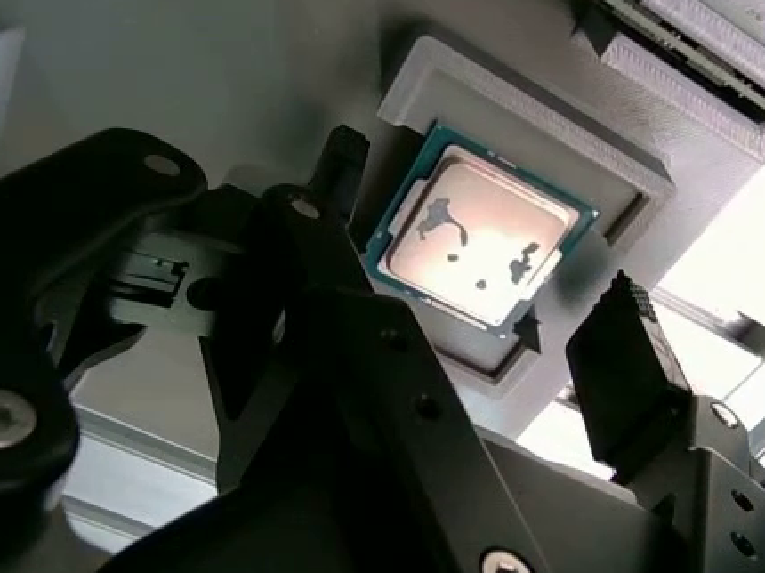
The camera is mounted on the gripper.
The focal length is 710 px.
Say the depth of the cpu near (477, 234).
14.2 cm
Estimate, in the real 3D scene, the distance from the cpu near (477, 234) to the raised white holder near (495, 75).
3.1 cm
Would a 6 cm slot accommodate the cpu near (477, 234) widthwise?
yes
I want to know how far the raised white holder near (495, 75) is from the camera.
12.9 cm
